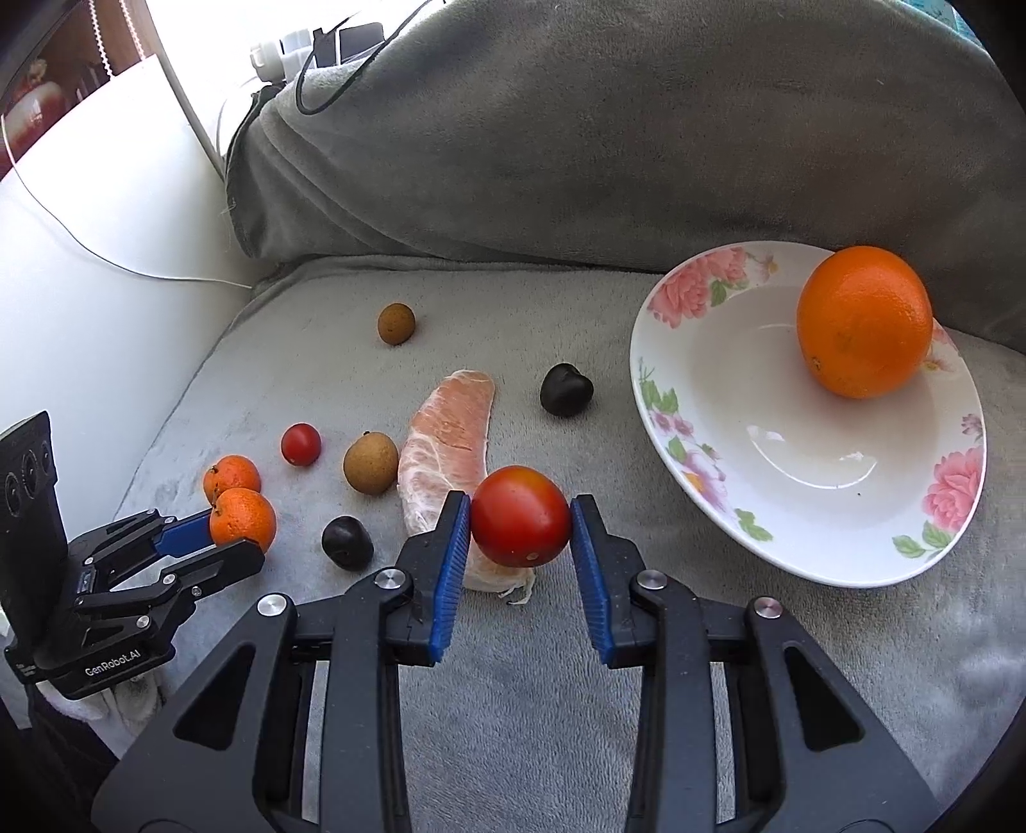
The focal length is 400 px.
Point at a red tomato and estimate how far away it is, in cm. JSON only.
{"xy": [518, 510], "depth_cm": 10.8}
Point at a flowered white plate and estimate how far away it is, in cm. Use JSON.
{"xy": [849, 493], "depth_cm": 11.0}
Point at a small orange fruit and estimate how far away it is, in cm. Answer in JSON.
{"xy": [243, 513], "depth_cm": 14.6}
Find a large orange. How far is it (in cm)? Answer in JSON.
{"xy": [846, 336], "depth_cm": 11.1}
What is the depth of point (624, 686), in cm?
10.4
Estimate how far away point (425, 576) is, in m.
0.080
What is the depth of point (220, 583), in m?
0.121
